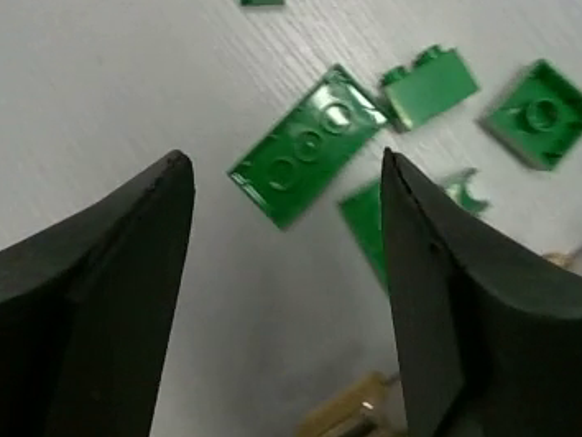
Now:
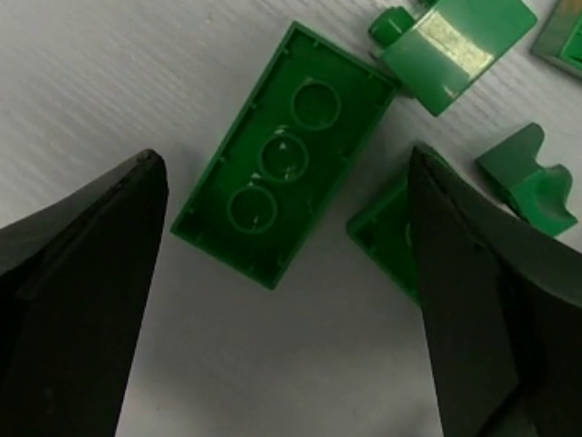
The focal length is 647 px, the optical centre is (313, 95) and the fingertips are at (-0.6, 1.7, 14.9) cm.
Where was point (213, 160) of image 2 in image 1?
[265, 135]
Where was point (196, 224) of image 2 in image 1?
[246, 173]
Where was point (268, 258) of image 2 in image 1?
[284, 211]
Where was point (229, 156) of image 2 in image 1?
[275, 135]
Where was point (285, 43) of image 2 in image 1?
[326, 75]
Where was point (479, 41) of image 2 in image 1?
[440, 93]
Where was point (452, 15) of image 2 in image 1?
[428, 75]
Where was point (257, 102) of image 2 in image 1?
[301, 106]
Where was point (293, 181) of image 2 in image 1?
[311, 161]
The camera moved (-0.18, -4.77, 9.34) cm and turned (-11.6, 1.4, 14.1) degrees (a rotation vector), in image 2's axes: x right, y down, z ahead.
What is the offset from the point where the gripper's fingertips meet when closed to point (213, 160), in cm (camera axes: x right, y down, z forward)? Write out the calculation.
Match in image 1: (265, 135)
Lens distortion: small
With the camera's turn undone = (265, 135) rotated by (11.6, -1.4, -14.1) degrees = (244, 17)
Parallax in y = 17 - 160 = -143 px
Pixels from centre = 17 - 95 = -78 px
Depth = (focal length * move down - pixels from centre * move ahead) / parallax = (647 * (-4.77) - (-78) * 9.34) / (-143) = (-3086.19 - (-728.52)) / (-143) = -2357.67 / (-143) = 16.5 cm
Right of the camera = (x - centre x) * depth / focal length = (213 - 313) * 16.5 / 647 = -2.6 cm
Down from the camera = (y - centre y) * depth / focal length = (160 - 95) * 16.5 / 647 = 1.7 cm
From the fingertips = (right, down, depth) - fingertips = (-2.6, 1.7, 16.5) - (-0.6, 1.7, 14.9) = (-2.0, 0.0, 1.6) cm
If I closed now, would that point be between the fingertips? maybe
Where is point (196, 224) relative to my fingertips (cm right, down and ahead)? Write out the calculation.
Match in image 1: (246, 173)
Lens distortion: small
With the camera's turn undone = (246, 173) rotated by (11.6, -1.4, -14.1) degrees = (235, 59)
Parallax in y = 59 - 224 = -165 px
Pixels from centre = 59 - 95 = -36 px
Depth = (focal length * move down - pixels from centre * move ahead) / parallax = (647 * (-4.77) - (-36) * 9.34) / (-165) = (-3086.19 - (-336.24)) / (-165) = -2749.95 / (-165) = 16.7 cm
Right of the camera = (x - centre x) * depth / focal length = (196 - 313) * 16.7 / 647 = -3.0 cm
Down from the camera = (y - centre y) * depth / focal length = (224 - 95) * 16.7 / 647 = 3.3 cm
From the fingertips = (right, down, depth) - fingertips = (-3.0, 3.3, 16.7) - (-0.6, 1.7, 14.9) = (-2.4, 1.6, 1.8) cm
If I closed now, would that point be between the fingertips? no
